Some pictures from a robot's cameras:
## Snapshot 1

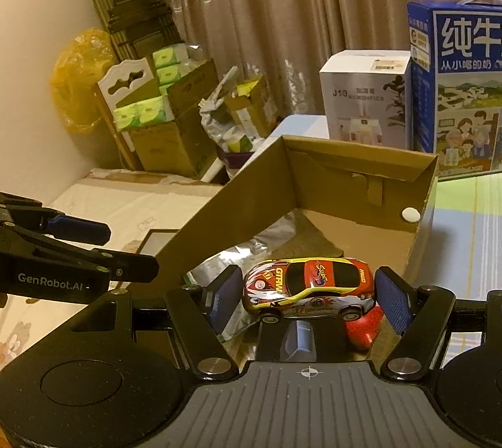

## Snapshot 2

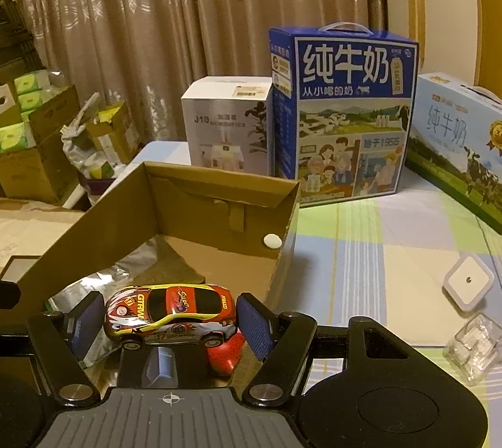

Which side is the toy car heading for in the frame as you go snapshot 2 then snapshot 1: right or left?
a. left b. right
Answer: b
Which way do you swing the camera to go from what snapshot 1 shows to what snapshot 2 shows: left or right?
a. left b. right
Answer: b
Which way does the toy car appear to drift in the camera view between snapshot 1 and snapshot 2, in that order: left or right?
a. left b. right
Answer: a
